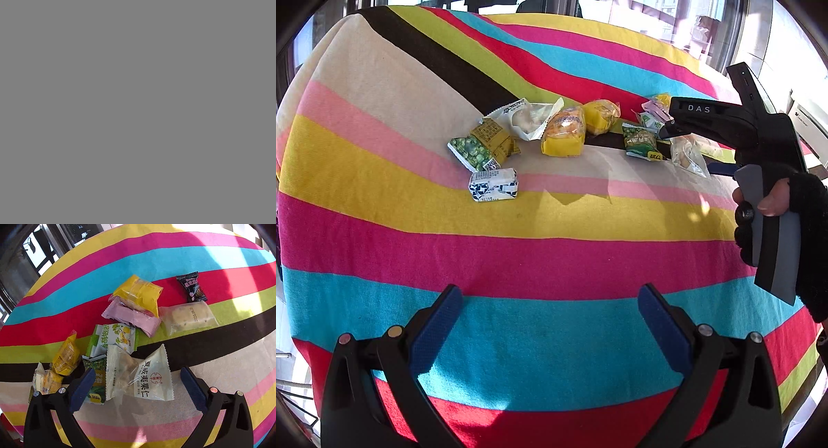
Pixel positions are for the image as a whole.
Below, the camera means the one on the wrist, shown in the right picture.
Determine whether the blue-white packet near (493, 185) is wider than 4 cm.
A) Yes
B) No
B
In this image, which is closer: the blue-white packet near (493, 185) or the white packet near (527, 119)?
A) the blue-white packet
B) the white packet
A
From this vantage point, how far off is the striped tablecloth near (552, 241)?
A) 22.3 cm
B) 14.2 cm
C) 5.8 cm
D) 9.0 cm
B
